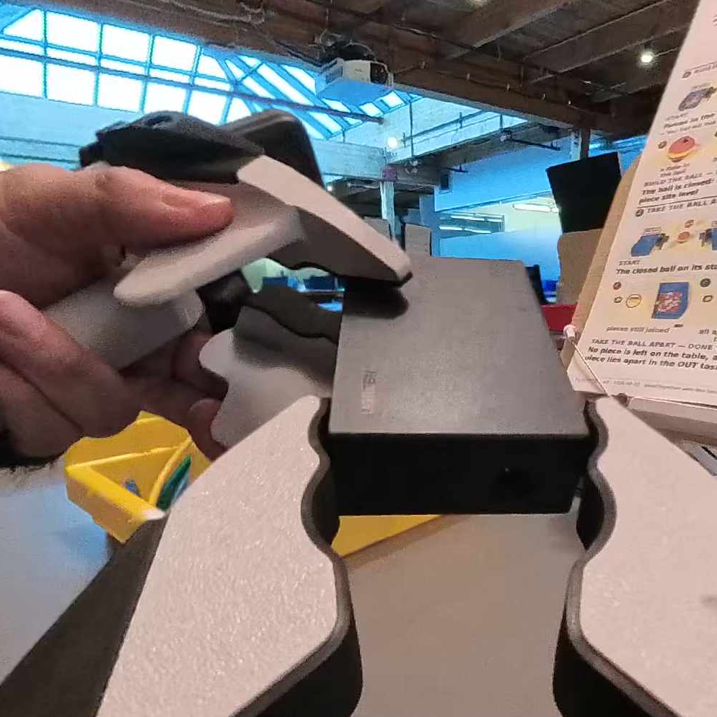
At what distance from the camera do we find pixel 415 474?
116 millimetres

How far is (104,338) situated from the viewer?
0.672ft

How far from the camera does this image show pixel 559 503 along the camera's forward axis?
0.116 m

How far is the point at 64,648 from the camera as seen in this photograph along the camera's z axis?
7.4 cm

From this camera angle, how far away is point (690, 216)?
387 millimetres

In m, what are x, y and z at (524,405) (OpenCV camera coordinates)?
(0.036, 0.011, 0.117)

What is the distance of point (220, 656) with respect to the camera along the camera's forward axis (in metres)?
0.069

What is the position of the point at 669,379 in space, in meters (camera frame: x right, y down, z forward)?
(0.199, 0.015, 0.339)

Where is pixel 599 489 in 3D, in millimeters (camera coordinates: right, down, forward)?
(41, 23, 90)

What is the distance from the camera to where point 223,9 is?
18.150 ft

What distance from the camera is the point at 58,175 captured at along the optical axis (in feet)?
0.634

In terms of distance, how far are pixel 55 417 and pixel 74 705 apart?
0.484 feet

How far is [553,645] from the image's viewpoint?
0.269 metres
